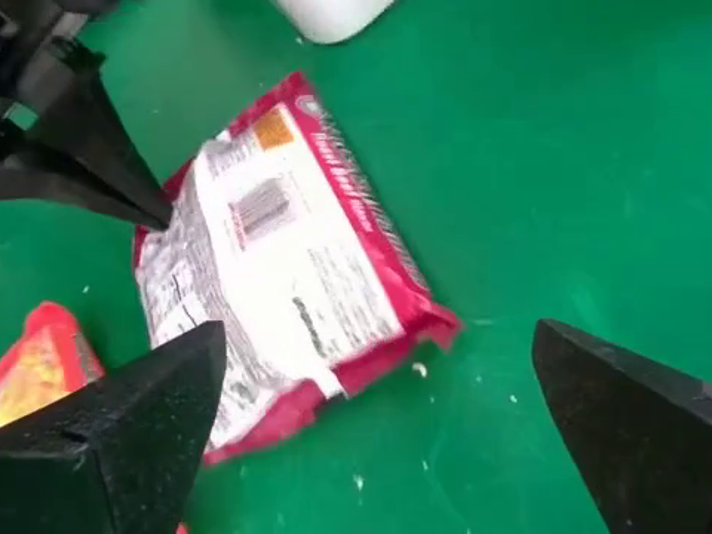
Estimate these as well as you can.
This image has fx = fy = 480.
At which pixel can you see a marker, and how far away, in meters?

not in the image

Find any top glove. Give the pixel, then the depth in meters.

not found

